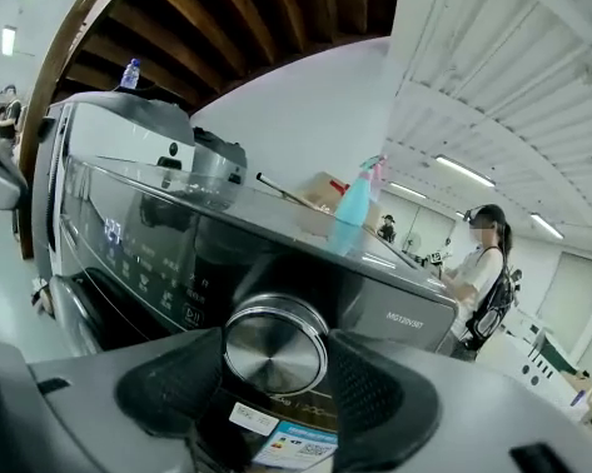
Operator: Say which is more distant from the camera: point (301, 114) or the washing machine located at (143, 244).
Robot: point (301, 114)
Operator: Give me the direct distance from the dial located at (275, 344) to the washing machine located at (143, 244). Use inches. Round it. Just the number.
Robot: 5
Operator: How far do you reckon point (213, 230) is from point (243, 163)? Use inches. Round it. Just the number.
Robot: 54
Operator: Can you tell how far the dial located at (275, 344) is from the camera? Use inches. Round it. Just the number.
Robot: 3
